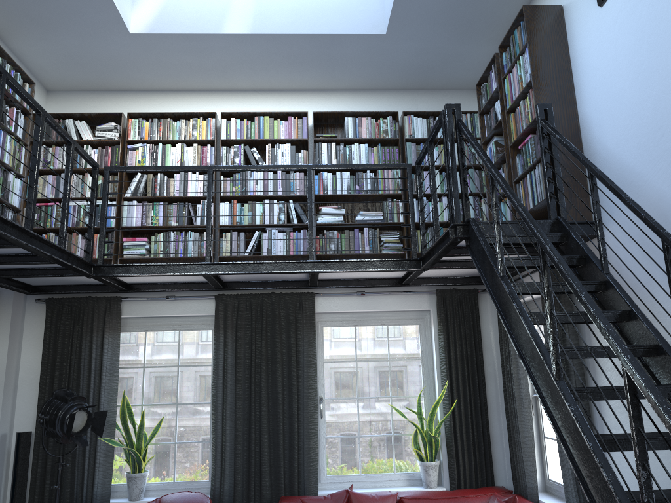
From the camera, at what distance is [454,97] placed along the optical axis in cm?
617

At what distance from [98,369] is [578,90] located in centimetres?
454

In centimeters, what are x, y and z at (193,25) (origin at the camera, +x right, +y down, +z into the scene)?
(-124, -177, 506)

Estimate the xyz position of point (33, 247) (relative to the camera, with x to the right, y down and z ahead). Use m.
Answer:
(-1.85, 0.12, 3.56)

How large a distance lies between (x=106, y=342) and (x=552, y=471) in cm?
405

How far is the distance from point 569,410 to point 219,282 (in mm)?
3739

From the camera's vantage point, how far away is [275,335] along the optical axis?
5.35 meters

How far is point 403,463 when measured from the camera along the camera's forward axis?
538 centimetres

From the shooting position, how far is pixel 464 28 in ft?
16.7

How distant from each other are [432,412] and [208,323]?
2.24 meters

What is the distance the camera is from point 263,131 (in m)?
5.68

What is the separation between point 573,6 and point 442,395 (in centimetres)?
327

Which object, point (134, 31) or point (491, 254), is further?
point (134, 31)

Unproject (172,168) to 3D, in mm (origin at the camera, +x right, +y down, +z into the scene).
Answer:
(-1365, -498, 4849)

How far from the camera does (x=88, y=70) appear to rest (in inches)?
220

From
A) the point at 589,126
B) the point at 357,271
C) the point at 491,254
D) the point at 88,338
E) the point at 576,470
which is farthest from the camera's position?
the point at 88,338

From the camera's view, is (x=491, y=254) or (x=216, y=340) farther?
(x=216, y=340)

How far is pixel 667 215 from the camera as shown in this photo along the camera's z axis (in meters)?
3.01

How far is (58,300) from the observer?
5.35m

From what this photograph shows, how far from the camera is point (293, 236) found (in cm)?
544

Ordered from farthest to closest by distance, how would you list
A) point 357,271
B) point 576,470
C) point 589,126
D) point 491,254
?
point 357,271
point 589,126
point 491,254
point 576,470

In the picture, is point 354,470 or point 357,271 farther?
point 354,470

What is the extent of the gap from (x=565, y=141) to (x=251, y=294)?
3.14 metres
